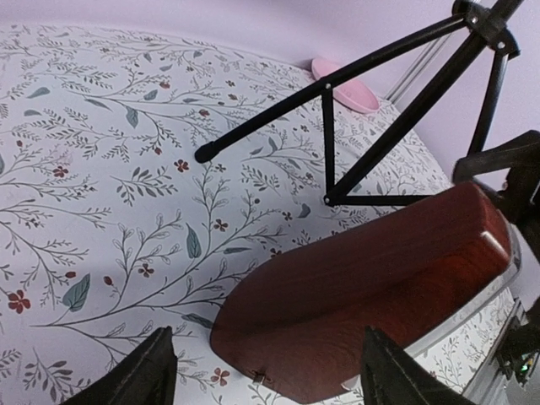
the surface at (45, 327) camera depth: 0.15 m
the surface at (298, 315) range from camera: 0.14 m
estimated depth of the surface at (193, 148): 0.32 m
